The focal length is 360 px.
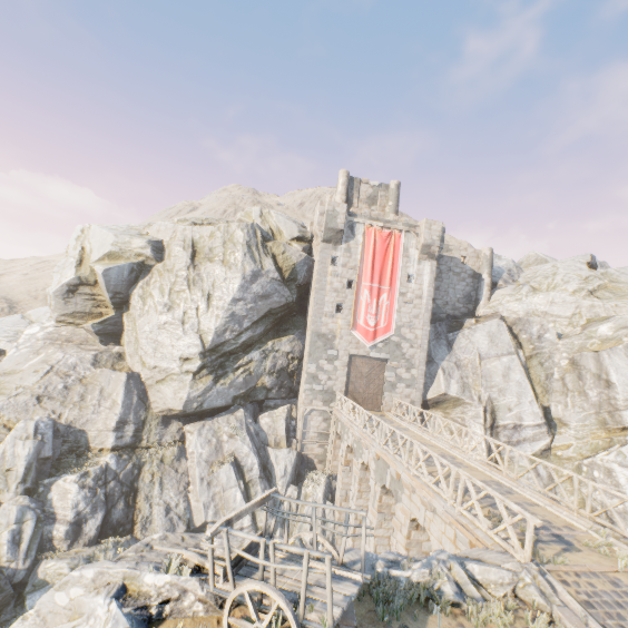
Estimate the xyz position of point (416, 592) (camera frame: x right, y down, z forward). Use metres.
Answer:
(1.87, 5.08, 6.26)

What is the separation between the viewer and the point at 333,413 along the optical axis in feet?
81.7

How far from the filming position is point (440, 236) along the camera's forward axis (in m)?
27.2

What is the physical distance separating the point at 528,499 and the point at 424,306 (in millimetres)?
16767

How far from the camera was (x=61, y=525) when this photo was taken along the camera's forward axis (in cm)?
1743

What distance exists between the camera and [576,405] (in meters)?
24.1

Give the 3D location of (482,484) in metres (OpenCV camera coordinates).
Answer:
(4.40, 4.47, 9.13)

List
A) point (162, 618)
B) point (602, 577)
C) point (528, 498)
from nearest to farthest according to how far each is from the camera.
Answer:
point (162, 618)
point (602, 577)
point (528, 498)

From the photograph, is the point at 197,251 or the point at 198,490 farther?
the point at 197,251

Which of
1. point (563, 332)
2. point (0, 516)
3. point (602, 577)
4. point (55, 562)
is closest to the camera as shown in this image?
point (602, 577)

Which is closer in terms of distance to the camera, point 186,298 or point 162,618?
point 162,618

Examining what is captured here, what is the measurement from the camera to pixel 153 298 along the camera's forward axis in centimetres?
2549

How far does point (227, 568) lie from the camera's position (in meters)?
4.93

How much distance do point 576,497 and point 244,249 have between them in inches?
886

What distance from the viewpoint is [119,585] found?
5.20 m

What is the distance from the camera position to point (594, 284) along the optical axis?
94.3 feet

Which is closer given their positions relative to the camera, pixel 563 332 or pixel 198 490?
pixel 198 490

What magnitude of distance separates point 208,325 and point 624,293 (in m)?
31.5

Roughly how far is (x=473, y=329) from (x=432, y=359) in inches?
170

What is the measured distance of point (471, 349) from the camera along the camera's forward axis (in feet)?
93.4

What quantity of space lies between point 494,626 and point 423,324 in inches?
874

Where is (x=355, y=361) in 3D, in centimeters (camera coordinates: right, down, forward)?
(308, 352, 2619)

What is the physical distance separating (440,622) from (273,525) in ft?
10.6
